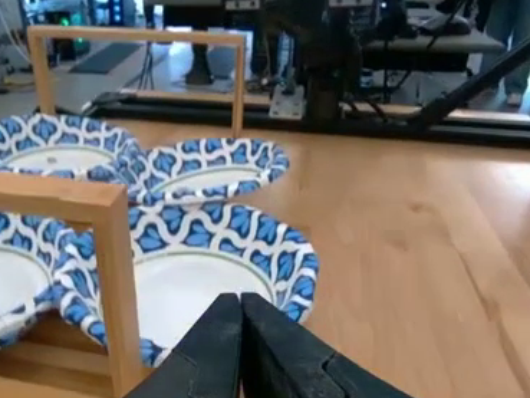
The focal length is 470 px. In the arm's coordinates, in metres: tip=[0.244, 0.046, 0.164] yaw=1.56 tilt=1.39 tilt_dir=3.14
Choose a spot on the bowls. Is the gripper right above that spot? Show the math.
Bowls: pixel (183, 265)
Spot straight below the gripper: below the image
Offset right in the image ≈ -0.029 m
Offset up in the image ≈ 0.240 m
Image right, in the arm's axes = (cos(yaw), sin(yaw)) = (cos(1.56), sin(1.56)) = (0.011, 1.000)
Image up, in the arm's axes = (-sin(yaw), cos(yaw)) = (-1.000, 0.011)
Move = offset right × image right + offset up × image up = -0.029 × (0.011, 1.000) + 0.240 × (-1.000, 0.011) = (-0.240, -0.026) m
New position = tip + move = (0.244, 0.046) + (-0.240, -0.026) = (0.004, 0.020) m
Length of the move = √((-0.240)² + (-0.026)²) = 0.241 m
Lined up (within 0.02 m)? 0.241 ≥ 0.02, so no
